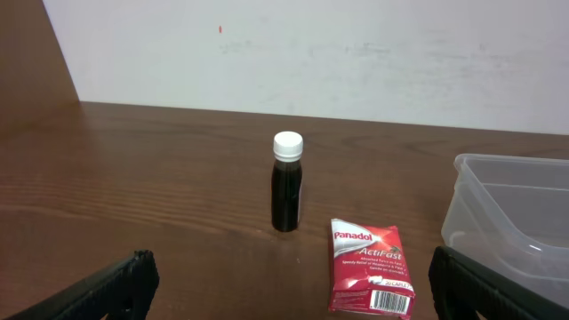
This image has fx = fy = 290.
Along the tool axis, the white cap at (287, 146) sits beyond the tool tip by 19.0 centimetres.
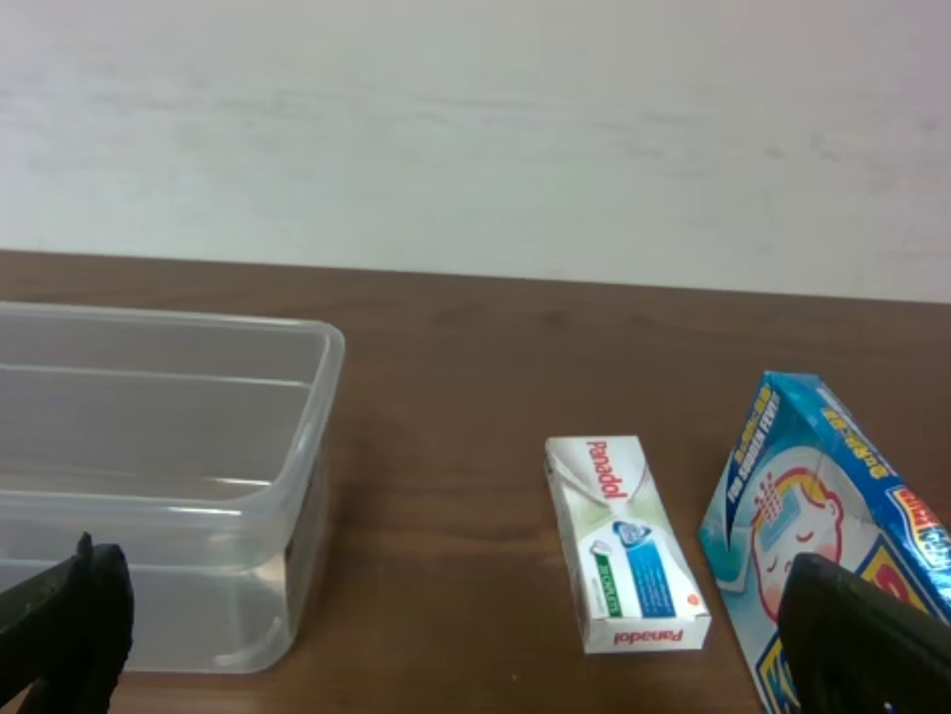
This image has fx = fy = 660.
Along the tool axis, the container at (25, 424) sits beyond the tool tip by 22.1 centimetres.
